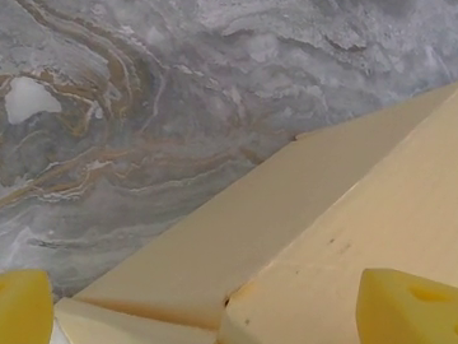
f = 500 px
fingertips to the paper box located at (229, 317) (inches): 0.4
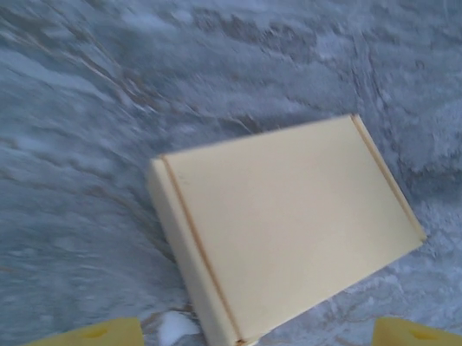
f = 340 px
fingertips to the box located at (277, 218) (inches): 3.9
